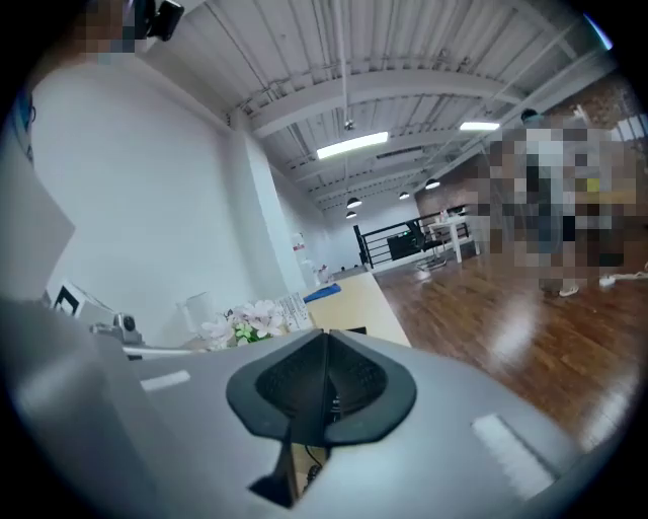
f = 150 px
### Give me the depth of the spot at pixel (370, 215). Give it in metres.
around 4.48 meters

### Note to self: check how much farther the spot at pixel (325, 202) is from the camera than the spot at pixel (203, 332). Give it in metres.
around 4.00 meters

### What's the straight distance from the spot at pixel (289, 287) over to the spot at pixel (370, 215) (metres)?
around 3.79 meters

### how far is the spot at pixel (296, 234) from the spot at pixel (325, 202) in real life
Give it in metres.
around 2.75 meters

